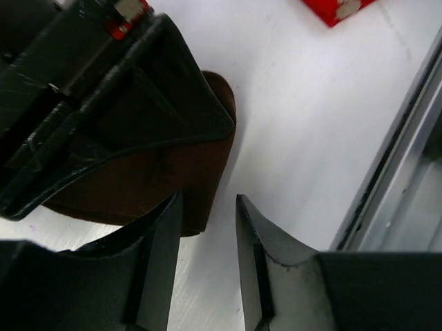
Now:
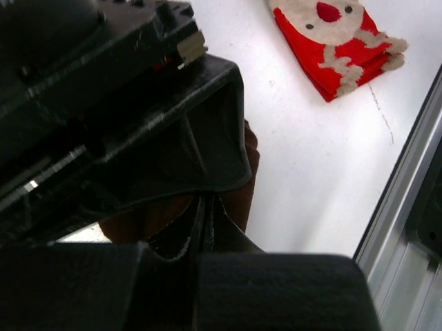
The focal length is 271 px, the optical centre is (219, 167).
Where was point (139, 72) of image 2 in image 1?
moved
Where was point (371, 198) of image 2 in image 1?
[385, 119]
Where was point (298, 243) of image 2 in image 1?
[303, 166]
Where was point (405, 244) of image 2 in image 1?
[426, 165]
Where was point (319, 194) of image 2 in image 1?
[324, 118]
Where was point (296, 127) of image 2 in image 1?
[297, 56]
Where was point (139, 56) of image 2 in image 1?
moved
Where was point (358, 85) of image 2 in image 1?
[363, 4]
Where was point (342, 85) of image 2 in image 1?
[341, 5]
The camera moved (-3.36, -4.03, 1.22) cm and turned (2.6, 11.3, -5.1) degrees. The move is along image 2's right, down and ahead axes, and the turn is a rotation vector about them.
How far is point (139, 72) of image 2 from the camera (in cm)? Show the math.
In image 1: it moved, so can't triangulate
Depth ≈ 7.2 cm
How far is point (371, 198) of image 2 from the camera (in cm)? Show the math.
In image 1: (385, 119)
Lens distortion: small
With the camera's turn undone = (385, 119) rotated by (-2.6, -11.3, 5.1) degrees = (321, 147)
Shift in y = 147 − 198 = -51 px
Pixels from centre = 147 − 167 = -20 px
Depth = (focal length × move down − pixels from centre × move ahead) ÷ shift = (271 × (-4.03) − (-20) × 1.22) ÷ (-51) = (-1092.13 − (-24.4)) ÷ (-51) = -1067.73 ÷ (-51) = 20.9 cm
